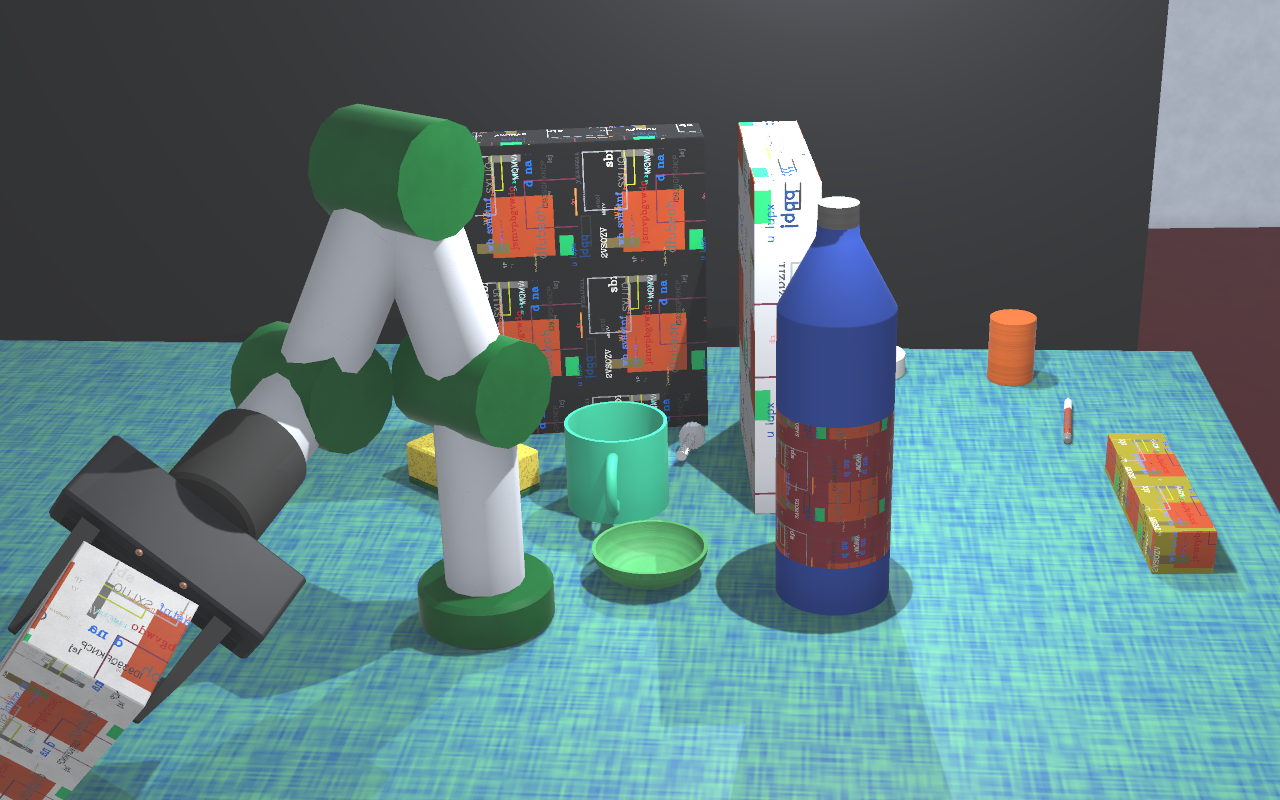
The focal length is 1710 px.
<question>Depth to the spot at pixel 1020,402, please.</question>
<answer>1.66 m</answer>
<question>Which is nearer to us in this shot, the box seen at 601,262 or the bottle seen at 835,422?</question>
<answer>The bottle</answer>
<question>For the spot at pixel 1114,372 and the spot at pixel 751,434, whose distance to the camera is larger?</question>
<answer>The spot at pixel 1114,372</answer>
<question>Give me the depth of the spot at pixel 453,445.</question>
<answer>1.22 m</answer>
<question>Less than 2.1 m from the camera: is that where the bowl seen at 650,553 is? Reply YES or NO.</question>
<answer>YES</answer>
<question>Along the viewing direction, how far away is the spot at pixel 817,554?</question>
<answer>1.27 m</answer>
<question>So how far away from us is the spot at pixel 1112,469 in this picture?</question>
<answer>1.48 m</answer>
